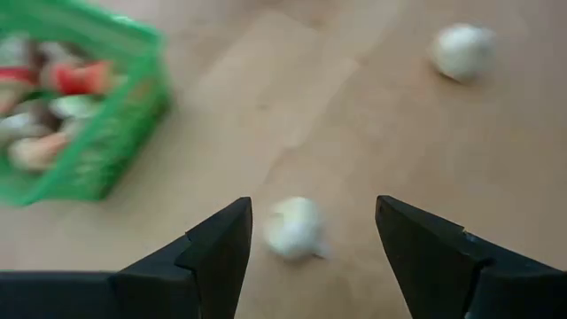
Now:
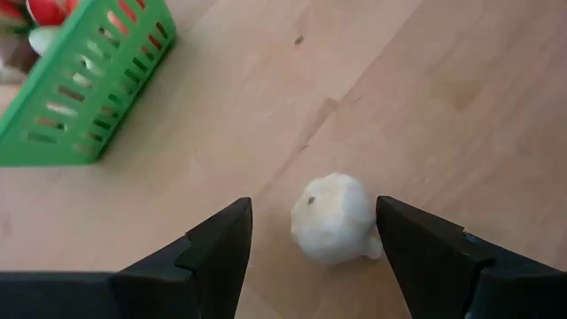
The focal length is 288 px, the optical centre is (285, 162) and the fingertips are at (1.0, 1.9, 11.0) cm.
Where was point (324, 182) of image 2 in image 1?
[287, 203]
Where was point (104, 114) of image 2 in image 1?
[116, 160]
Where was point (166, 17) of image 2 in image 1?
[165, 89]
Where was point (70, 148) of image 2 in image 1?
[86, 185]
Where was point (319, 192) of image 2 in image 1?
[284, 209]
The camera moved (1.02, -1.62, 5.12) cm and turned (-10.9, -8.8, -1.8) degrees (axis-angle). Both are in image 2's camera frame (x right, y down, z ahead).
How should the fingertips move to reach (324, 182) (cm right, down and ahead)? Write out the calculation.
In image 1: (287, 203)
Lens distortion: small
Without the rotation = (287, 203) rotated by (10.9, 8.8, 1.8) degrees = (331, 149)
Disparity in y = 149 - 182 = -33 px
Pixels from centre = 149 - 162 = -13 px
Depth = (focal length × move down - pixels from centre × move ahead) / disparity = (288 × (-1.62) - (-13) × 5.12) / (-33) = (-466.56 - (-66.56)) / (-33) = -400 / (-33) = 12.1 cm
Right of the camera = (x - centre x) × depth / focal length = (324 - 285) × 12.1 / 288 = 1.6 cm
Down from the camera = (y - centre y) × depth / focal length = (182 - 162) × 12.1 / 288 = 0.8 cm
From the fingertips = (right, down, depth) - fingertips = (1.6, 0.8, 12.1) - (1.0, 1.9, 11.0) = (0.6, -1.1, 1.1) cm
Between the fingers? maybe
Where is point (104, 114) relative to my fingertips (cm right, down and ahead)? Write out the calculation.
In image 1: (116, 160)
Lens distortion: small
Without the rotation = (116, 160) rotated by (10.9, 8.8, 1.8) degrees = (169, 102)
Disparity in x = 169 - 104 = 65 px
Pixels from centre = 169 - 285 = -116 px
Depth = (focal length × move right - pixels from centre × move ahead) / disparity = (288 × 1.02 - (-116) × 5.12) / 65 = (293.76 - (-593.92)) / 65 = 887.68 / 65 = 13.7 cm
Right of the camera = (x - centre x) × depth / focal length = (104 - 285) × 13.7 / 288 = -8.6 cm
Down from the camera = (y - centre y) × depth / focal length = (114 - 162) × 13.7 / 288 = -2.3 cm
From the fingertips = (right, down, depth) - fingertips = (-8.6, -2.3, 13.7) - (1.0, 1.9, 11.0) = (-9.6, -4.2, 2.7) cm
Between the fingers? no
